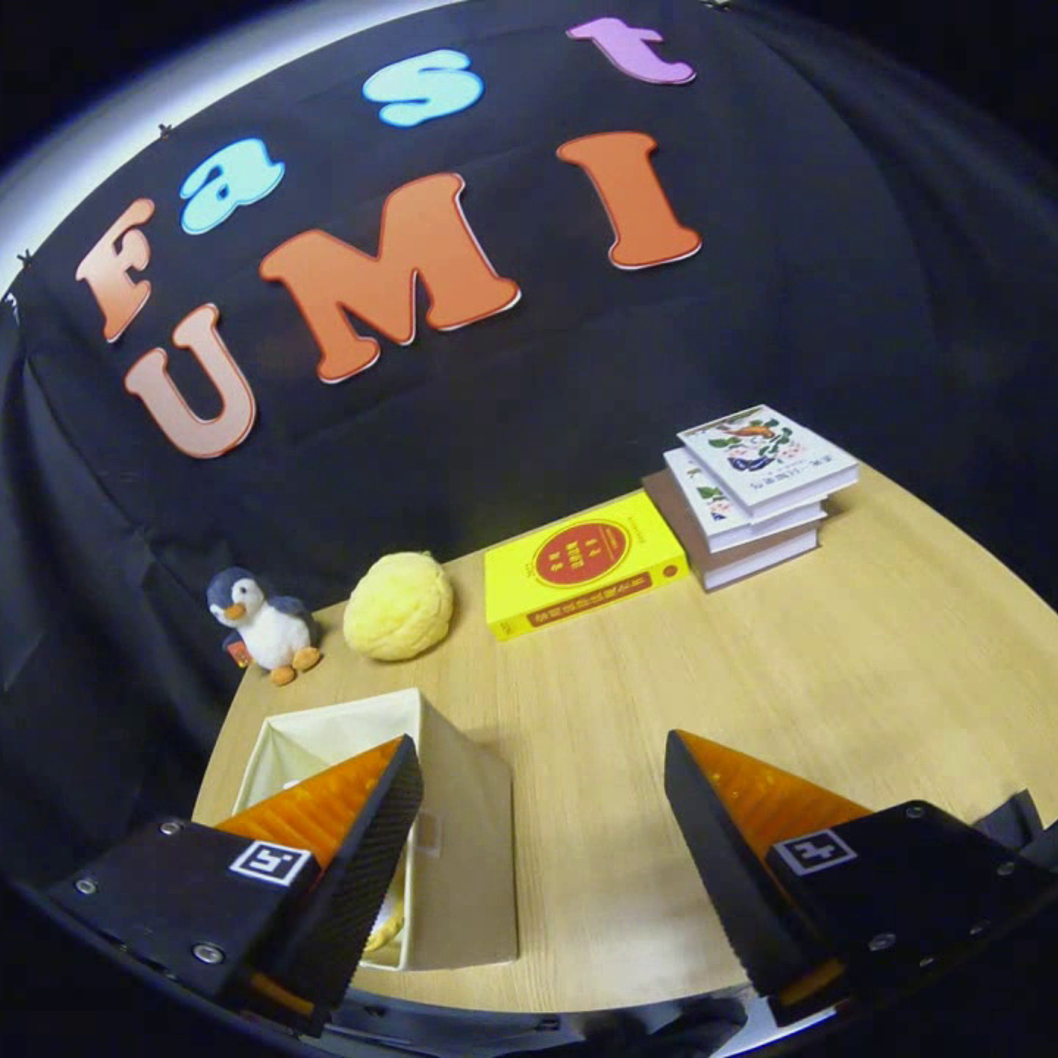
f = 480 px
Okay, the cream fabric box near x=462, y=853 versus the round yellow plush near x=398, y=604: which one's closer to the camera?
The cream fabric box is closer.

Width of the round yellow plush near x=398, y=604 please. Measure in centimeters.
About 14.6 cm, judging by the image.

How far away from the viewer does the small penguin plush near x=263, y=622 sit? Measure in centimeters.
Maybe 65.5 cm.

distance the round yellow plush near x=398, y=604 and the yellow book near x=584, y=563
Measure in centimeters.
24.0 cm or so.

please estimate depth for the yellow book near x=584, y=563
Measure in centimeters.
59.5 cm.

